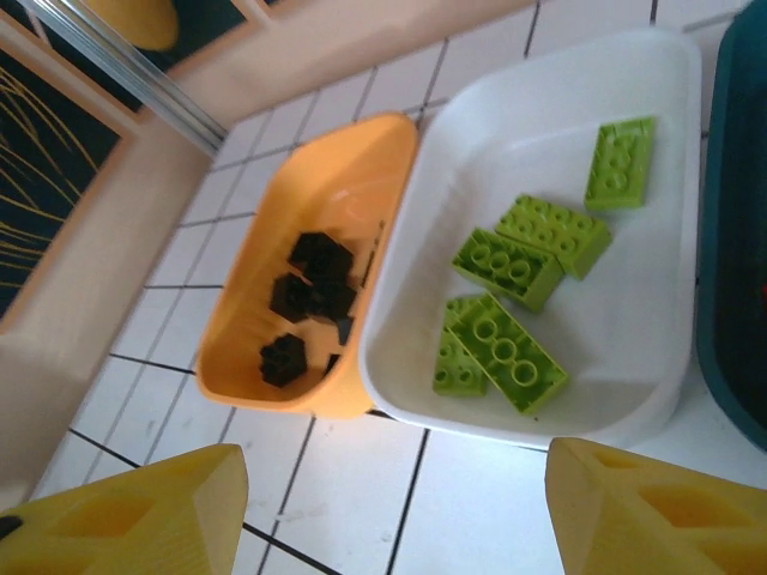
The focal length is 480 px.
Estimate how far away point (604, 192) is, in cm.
28.7
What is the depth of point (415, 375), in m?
0.295
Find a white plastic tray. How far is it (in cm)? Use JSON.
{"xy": [518, 132], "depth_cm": 34.8}
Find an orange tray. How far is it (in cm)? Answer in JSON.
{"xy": [339, 188], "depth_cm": 45.7}
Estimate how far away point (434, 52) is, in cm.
50.5
